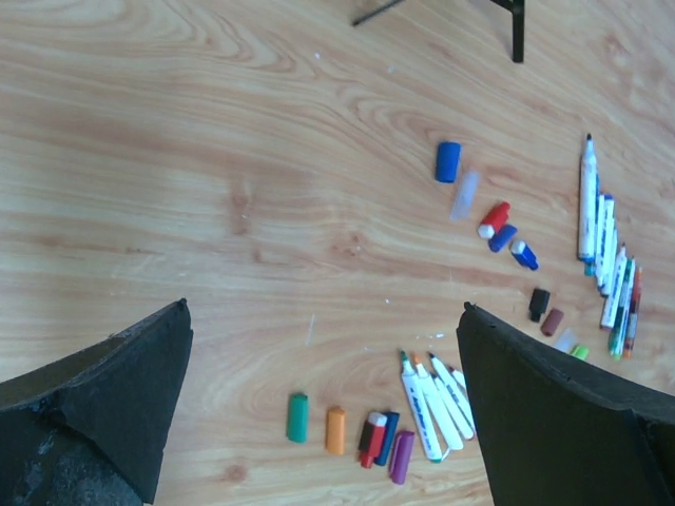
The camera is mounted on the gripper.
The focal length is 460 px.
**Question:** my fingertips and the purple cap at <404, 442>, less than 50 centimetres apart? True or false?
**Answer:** True

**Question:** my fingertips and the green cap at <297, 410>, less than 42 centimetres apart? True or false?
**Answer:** True

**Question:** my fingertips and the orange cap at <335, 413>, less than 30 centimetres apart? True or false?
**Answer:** True

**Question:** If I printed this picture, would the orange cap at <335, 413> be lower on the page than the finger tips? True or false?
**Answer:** True

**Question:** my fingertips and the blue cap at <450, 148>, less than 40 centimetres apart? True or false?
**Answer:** True

